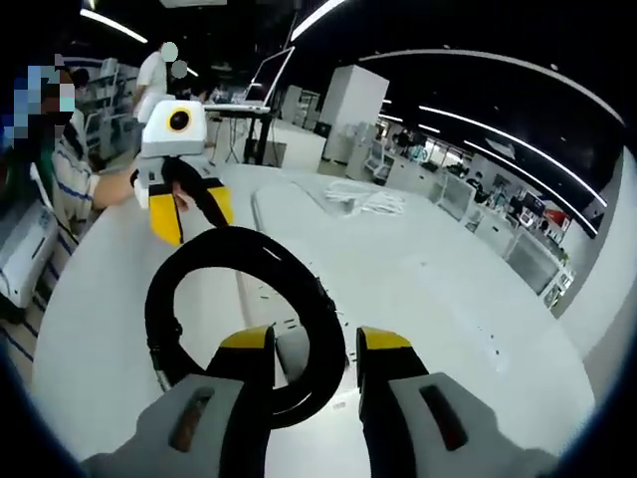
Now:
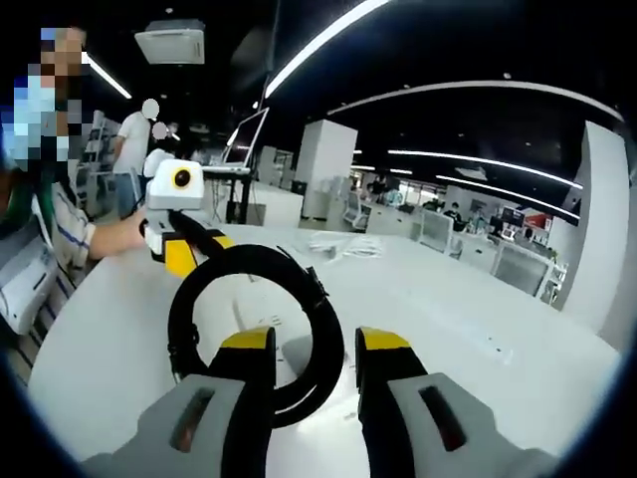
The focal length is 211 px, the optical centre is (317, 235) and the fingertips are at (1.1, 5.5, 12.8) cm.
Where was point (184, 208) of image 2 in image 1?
[182, 154]
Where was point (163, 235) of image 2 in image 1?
[150, 189]
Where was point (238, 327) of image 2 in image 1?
[240, 301]
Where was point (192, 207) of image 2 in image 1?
[192, 152]
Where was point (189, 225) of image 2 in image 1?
[185, 173]
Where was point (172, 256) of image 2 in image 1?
[156, 216]
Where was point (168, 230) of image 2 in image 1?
[157, 182]
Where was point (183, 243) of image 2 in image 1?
[170, 199]
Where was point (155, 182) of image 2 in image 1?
[149, 127]
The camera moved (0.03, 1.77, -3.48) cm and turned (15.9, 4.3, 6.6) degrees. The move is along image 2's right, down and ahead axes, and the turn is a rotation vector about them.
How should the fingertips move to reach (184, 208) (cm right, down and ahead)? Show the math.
Same point in image 1: (182, 154)
Lens distortion: too large to triangulate
Estimated depth ≈ 23.2 cm
Right of the camera ≈ -17.2 cm
Down from the camera ≈ -3.5 cm
From the fingertips = (right, down, depth) − fingertips = (-17.2, -3.5, 23.2) − (1.1, 5.5, 12.8) = (-18.3, -9.0, 10.4) cm
Between the fingers? no
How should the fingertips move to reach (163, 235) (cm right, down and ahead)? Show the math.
Same point in image 1: (150, 189)
Lens distortion: too large to triangulate
Estimated depth ≈ 16.8 cm
Right of the camera ≈ -15.2 cm
Down from the camera ≈ 0.0 cm
From the fingertips = (right, down, depth) − fingertips = (-15.2, 0.0, 16.8) − (1.1, 5.5, 12.8) = (-16.3, -5.5, 4.0) cm
Between the fingers? no
